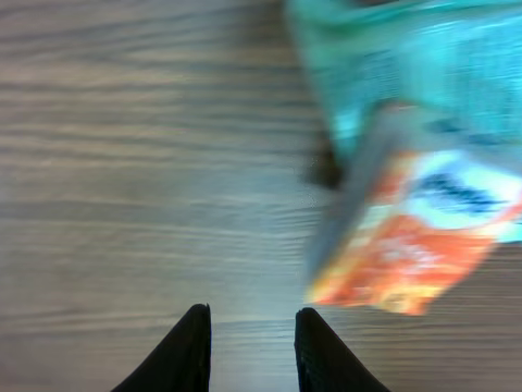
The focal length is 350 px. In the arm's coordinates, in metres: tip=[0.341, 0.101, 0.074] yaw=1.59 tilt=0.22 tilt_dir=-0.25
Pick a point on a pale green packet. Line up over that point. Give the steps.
Pale green packet: pixel (483, 59)
Going straight down, the gripper lands at: (268, 165)
Gap right in the image ≈ 0.059 m
Gap up in the image ≈ 0.057 m
Image right, in the arm's axes = (cos(yaw), sin(yaw)) = (cos(1.59), sin(1.59)) = (-0.019, 1.000)
Image up, in the arm's axes = (-sin(yaw), cos(yaw)) = (-1.000, -0.019)
Move = gap right × image right + gap up × image up = 0.059 × (-0.019, 1.000) + 0.057 × (-1.000, -0.019) = (-0.058, 0.058) m
Target = tip + move = (0.341, 0.101) + (-0.058, 0.058) = (0.283, 0.159) m
Distance to move = √((-0.058)² + 0.058²) = 0.082 m
Lined up before the move (within 0.02 m)? 0.082 ≥ 0.02, so no
